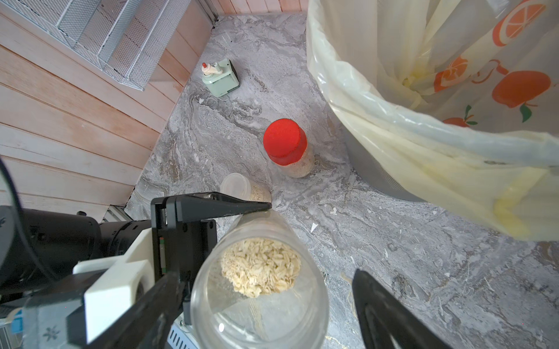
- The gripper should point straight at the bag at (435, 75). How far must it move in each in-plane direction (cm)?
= 26.5 right, then 7.7 up
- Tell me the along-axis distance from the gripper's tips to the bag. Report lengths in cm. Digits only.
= 28.2
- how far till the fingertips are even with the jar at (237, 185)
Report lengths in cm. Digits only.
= 23.3
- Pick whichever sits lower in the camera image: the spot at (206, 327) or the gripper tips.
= the spot at (206, 327)
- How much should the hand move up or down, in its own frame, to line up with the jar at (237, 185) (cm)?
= 8.5 down
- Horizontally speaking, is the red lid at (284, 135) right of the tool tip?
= yes
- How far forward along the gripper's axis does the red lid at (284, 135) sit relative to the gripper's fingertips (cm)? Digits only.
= 24.5
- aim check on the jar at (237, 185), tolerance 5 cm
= no
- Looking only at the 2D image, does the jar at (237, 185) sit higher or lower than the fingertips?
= higher
